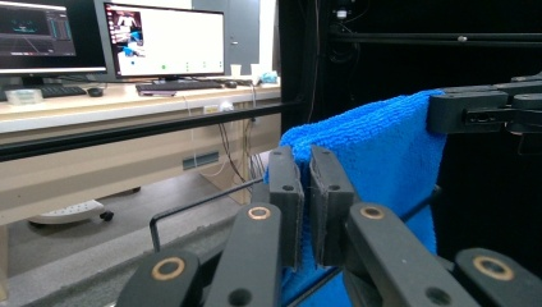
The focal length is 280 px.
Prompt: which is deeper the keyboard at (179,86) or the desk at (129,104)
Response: The keyboard, I'd say.

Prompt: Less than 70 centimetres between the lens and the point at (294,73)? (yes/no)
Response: no

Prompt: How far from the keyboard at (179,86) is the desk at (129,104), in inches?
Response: ~13.4 inches

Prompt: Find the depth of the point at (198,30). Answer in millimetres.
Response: Approximately 1592 millimetres.

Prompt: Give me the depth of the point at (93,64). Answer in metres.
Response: It's 1.376 metres away.

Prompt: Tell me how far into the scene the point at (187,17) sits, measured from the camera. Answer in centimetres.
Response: I'd estimate 153.2 centimetres.

